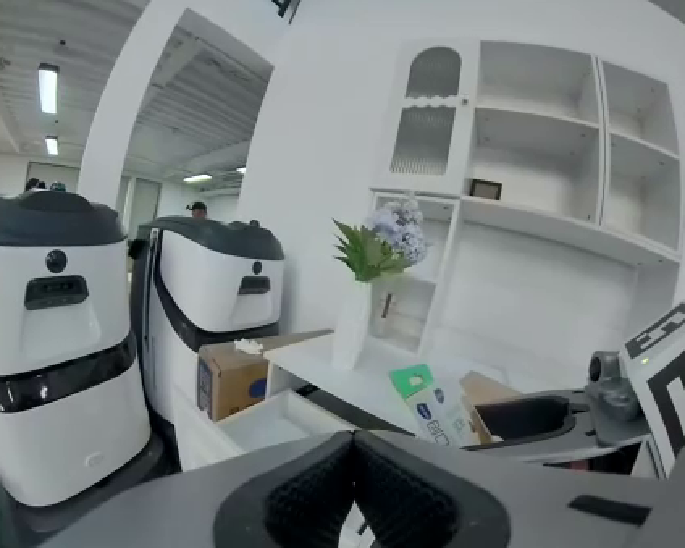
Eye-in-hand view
Is the spot at (349, 256) more distant from the camera than 1000 millimetres? (Y/N)
N.
The spot at (529, 165) and the spot at (163, 118): which one is nearer to the camera?
The spot at (529, 165).
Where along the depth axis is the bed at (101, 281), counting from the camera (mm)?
No bed in view.
How distant is the spot at (514, 335) from the box at (432, 400) (mm)?
845 millimetres.
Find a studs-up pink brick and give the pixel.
Not found.
